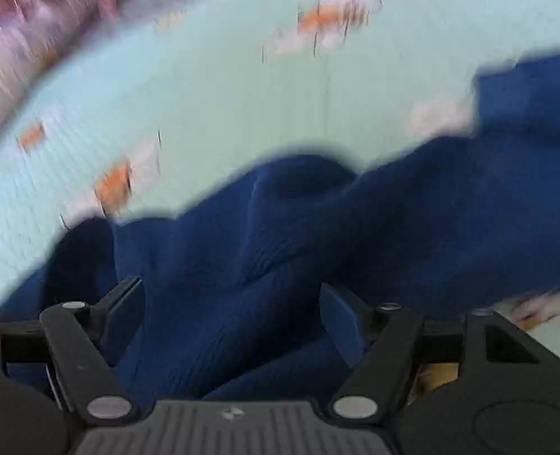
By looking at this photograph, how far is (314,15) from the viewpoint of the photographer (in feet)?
1.624

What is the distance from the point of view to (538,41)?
289 millimetres

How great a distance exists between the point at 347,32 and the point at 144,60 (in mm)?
404

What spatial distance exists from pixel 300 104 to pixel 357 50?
9.4 cm

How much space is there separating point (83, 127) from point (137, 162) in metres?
0.225

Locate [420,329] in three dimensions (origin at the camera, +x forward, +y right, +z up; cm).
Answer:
(8.9, 3.2, -2.3)

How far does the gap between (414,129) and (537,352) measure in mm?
241

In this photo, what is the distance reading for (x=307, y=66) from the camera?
0.412 metres

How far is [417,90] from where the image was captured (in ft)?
1.037

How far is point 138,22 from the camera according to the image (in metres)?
0.911

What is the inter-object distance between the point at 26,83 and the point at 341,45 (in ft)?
2.849

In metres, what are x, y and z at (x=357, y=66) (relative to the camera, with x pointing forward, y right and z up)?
(0.376, 0.077, 0.152)

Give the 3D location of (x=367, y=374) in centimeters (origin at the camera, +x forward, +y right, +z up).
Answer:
(7.2, 1.6, -2.7)

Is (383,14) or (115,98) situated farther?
(115,98)

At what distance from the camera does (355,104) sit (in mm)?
337

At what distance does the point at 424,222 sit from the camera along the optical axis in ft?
0.619

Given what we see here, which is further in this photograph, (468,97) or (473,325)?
(468,97)

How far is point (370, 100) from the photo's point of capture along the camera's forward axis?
33.3 centimetres

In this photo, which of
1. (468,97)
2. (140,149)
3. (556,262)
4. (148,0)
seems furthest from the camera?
(148,0)

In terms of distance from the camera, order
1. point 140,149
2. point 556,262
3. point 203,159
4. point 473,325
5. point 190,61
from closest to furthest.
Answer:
1. point 473,325
2. point 556,262
3. point 203,159
4. point 140,149
5. point 190,61

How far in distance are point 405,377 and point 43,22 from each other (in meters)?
1.271

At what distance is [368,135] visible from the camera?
307mm
